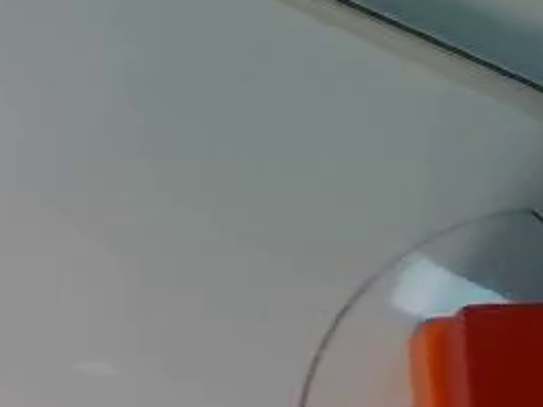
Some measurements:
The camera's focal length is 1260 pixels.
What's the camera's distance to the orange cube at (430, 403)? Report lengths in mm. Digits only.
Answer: 389
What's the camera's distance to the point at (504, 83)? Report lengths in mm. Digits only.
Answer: 437
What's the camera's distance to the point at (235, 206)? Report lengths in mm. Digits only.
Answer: 434
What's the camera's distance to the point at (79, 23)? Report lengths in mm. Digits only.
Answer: 448
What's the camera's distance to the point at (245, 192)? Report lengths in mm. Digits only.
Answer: 435
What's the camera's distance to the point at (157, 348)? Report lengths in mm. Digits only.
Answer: 428
